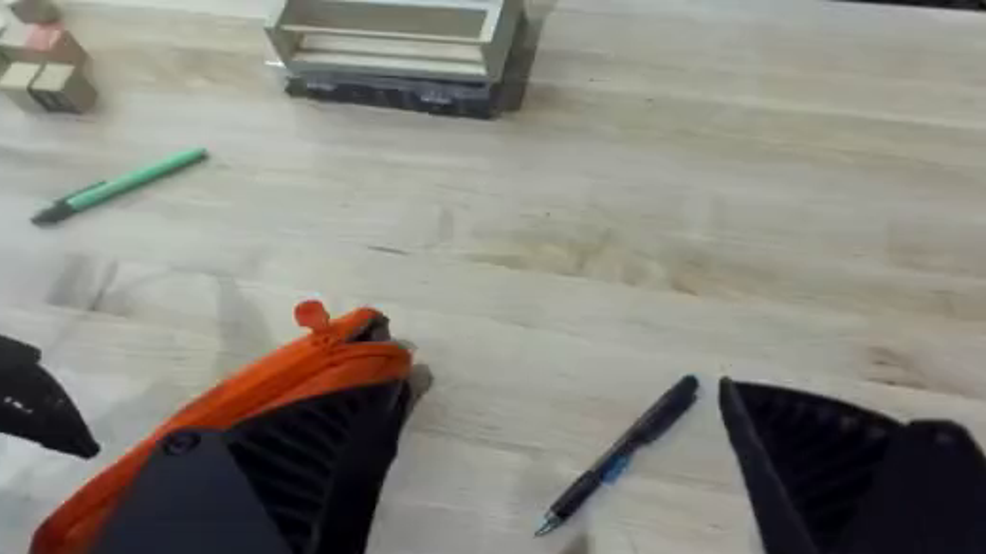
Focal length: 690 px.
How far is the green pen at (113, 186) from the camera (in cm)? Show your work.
Real size ≈ 14.7 cm
Endpoints: (33, 221), (206, 148)
Size in the image = sqrt((206 - 33)^2 + (221 - 148)^2) = 188 px
Distance = focal length * real size / size in the image = 690 * 14.7 / 188 = 54.0 cm
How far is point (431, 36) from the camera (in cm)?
54.7
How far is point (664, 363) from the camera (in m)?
0.475
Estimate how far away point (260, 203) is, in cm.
56.1
